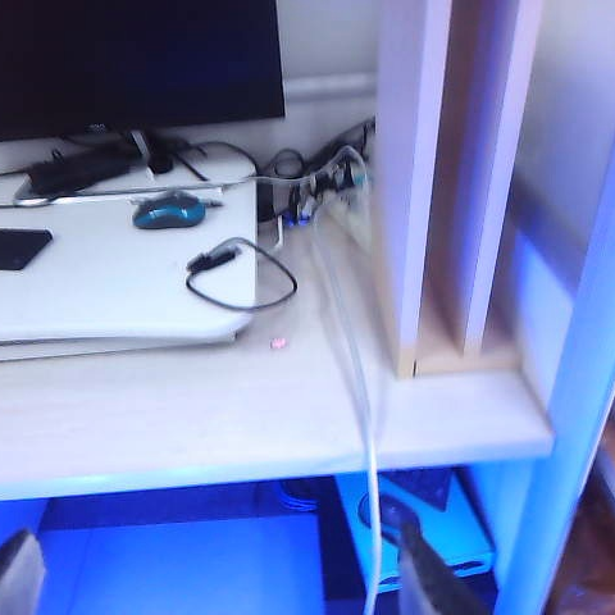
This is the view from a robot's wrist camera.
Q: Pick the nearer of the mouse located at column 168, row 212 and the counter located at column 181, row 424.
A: the counter
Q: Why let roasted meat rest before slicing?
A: Resting helps the meat keep more of its juices when it is cut.
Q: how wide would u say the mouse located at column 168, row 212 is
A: 4.9 centimetres
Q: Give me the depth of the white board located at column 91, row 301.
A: 63.5 centimetres
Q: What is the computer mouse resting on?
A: The raised white surface
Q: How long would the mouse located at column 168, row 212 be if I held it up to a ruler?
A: 8.9 centimetres
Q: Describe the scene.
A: A pale desk holds a dark monitor, a raised white surface with a teal and black mouse, and a tangle of cables. Upright wooden panels stand on the right, and a white cable hangs over the desk's front edge. The space below the desk is lit in bright blue.
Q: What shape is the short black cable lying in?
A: A curved loop
